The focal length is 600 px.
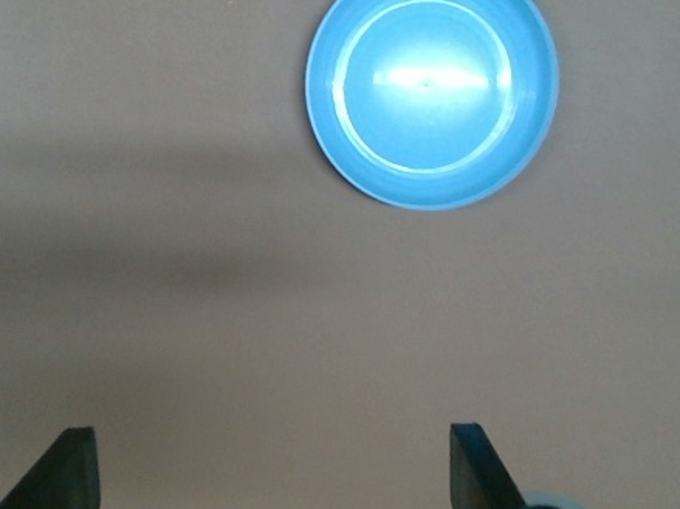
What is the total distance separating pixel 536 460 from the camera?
1.856 feet

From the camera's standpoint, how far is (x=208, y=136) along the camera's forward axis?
0.495 metres

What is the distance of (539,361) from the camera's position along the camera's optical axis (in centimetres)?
54.4

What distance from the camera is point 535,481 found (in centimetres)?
57.1

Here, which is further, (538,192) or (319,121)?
(538,192)

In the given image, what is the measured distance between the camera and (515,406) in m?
0.553

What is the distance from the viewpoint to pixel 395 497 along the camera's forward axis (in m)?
0.573

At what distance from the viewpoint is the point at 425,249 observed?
1.702ft

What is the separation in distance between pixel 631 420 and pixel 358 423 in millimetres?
245

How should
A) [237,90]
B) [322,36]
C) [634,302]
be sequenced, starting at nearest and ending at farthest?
[322,36] → [237,90] → [634,302]

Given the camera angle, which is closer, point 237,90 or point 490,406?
point 237,90

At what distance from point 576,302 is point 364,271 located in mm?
186

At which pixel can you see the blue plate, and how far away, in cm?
(432,81), 48.2 cm

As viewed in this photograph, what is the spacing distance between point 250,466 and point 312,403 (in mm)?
86

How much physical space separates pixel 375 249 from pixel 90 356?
275mm

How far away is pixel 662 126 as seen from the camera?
0.497 meters

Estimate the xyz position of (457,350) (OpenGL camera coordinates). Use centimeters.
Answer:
(10.3, -8.4, -54.0)

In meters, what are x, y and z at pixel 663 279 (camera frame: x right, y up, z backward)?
(0.278, -0.021, -0.527)
